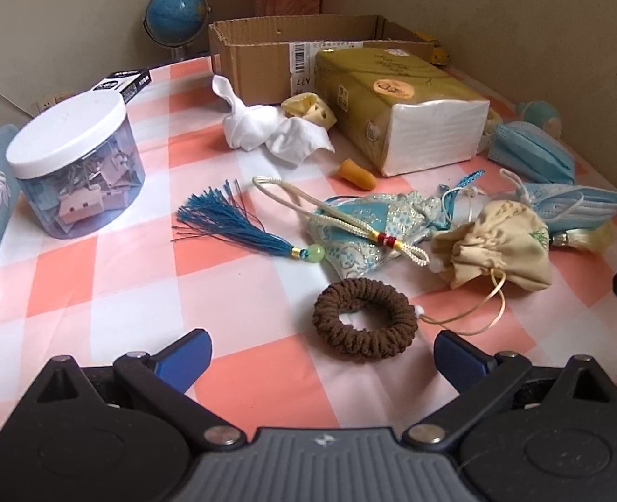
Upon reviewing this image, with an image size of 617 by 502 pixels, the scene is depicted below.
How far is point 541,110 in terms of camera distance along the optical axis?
27.4cm

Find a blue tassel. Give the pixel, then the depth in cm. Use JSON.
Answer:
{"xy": [237, 226], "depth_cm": 20.9}

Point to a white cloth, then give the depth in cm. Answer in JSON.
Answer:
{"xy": [273, 130], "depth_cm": 25.4}

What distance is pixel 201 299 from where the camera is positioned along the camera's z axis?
0.581 feet

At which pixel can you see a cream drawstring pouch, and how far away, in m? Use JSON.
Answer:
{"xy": [499, 246], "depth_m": 0.161}

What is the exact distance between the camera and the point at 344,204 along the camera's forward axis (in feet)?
0.659

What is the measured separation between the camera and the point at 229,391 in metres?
0.143

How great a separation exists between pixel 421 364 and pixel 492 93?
408mm

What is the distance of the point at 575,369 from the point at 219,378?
140 mm

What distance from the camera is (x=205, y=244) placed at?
0.204 metres

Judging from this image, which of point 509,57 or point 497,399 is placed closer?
point 497,399

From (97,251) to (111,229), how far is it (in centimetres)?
2.1

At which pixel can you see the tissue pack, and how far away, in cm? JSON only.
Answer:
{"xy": [403, 113], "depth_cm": 20.8}

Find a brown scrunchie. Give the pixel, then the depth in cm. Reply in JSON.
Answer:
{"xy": [364, 320], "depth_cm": 16.7}

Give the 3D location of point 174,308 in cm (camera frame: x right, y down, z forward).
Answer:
(-7.1, 3.0, 17.3)

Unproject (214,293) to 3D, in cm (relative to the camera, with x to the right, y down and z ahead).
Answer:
(-5.0, 2.3, 17.9)

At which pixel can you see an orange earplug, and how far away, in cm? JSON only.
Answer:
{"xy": [359, 174], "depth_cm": 23.3}

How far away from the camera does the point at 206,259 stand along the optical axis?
0.195m

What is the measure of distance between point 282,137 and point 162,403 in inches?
8.68

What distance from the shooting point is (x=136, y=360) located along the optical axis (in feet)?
0.290

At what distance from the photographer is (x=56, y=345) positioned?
154 millimetres

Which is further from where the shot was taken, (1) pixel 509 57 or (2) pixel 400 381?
(1) pixel 509 57

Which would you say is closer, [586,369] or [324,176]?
[586,369]
